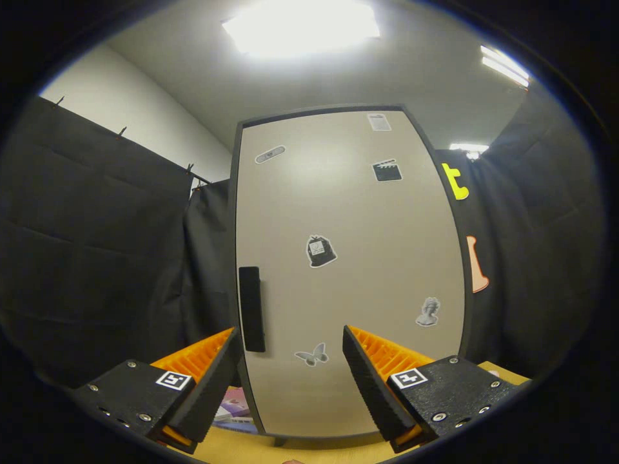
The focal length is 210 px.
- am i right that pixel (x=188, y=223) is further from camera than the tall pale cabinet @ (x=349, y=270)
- yes
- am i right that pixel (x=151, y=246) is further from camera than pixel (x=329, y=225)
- yes
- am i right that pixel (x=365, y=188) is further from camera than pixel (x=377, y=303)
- yes
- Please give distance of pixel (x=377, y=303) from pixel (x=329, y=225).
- ~6.1 in
